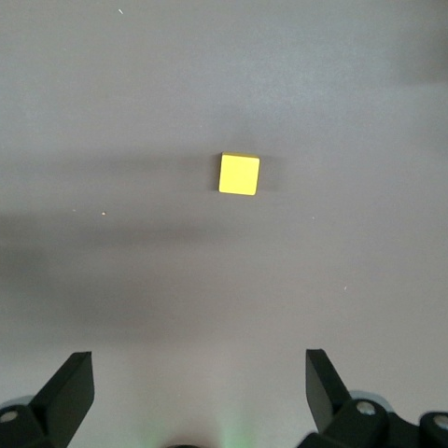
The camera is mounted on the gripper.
The depth at the yellow block is 19 inches.
Relative to the gripper, the yellow block is on the right.
In the gripper frame, the vertical correction needed to align with the yellow block is 4 inches up.
